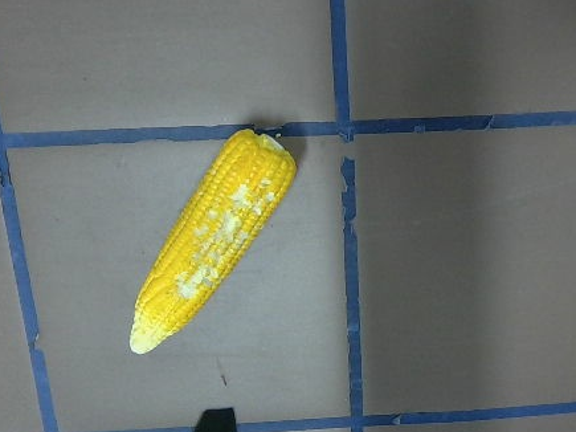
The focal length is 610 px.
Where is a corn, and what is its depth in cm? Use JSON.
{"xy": [249, 178], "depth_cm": 39.1}
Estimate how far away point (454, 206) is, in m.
0.45
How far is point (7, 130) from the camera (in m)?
0.42
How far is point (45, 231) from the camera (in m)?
0.44
